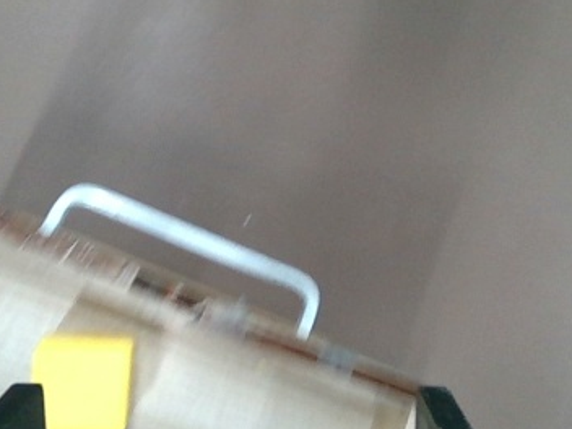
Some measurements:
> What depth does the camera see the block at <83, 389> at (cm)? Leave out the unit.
35.8
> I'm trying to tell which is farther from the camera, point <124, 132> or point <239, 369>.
point <124, 132>
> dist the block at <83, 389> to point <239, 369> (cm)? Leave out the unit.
9.2
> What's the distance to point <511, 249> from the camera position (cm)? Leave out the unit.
56.7
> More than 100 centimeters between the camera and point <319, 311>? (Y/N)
N.
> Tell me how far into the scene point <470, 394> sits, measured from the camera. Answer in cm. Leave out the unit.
55.2
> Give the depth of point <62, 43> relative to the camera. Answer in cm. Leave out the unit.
51.1
